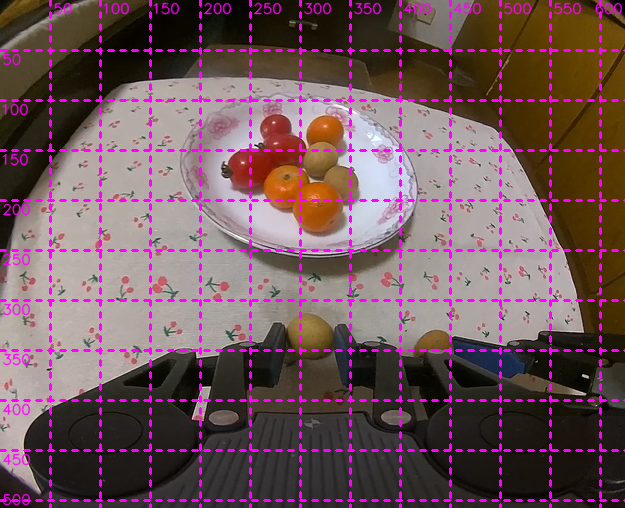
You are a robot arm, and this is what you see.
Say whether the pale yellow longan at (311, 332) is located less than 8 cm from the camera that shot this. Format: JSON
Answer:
{"answer": false}
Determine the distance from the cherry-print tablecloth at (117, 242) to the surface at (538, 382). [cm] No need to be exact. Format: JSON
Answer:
{"answer_cm": 37}
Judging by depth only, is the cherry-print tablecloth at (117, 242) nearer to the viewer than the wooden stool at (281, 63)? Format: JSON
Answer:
{"answer": true}
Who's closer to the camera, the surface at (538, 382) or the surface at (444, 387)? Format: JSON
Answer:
{"answer": "surface at (444, 387)"}
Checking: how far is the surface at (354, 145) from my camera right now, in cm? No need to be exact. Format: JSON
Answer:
{"answer_cm": 26}
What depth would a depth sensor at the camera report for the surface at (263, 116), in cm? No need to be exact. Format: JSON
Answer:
{"answer_cm": 25}
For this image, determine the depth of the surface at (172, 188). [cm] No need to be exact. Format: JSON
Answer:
{"answer_cm": 21}
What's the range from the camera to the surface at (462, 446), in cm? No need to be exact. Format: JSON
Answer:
{"answer_cm": 5}
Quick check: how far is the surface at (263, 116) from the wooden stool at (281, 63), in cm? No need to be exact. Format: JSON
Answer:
{"answer_cm": 21}
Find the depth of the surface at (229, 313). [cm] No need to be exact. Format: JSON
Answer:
{"answer_cm": 18}
